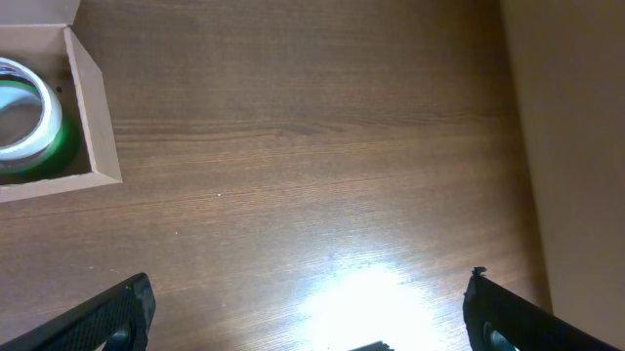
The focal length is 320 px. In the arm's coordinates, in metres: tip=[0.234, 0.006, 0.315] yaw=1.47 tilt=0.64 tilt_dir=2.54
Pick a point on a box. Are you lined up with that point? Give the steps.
Box: at (40, 43)
Going straight down, the gripper lands at: (224, 231)
Error right in the image ≈ -0.182 m
Error up in the image ≈ 0.181 m
Image right, in the arm's axes = (cos(yaw), sin(yaw)) = (cos(1.47), sin(1.47)) = (0.101, 0.995)
Image up, in the arm's axes = (-sin(yaw), cos(yaw)) = (-0.995, 0.101)
Move = error right × image right + error up × image up = -0.182 × (0.101, 0.995) + 0.181 × (-0.995, 0.101) = (-0.198, -0.163) m
New position = tip + move = (0.234, 0.006) + (-0.198, -0.163) = (0.036, -0.157) m
Distance to move = √((-0.198)² + (-0.163)²) = 0.256 m
Lined up (within 0.02 m)? 0.256 ≥ 0.02, so no
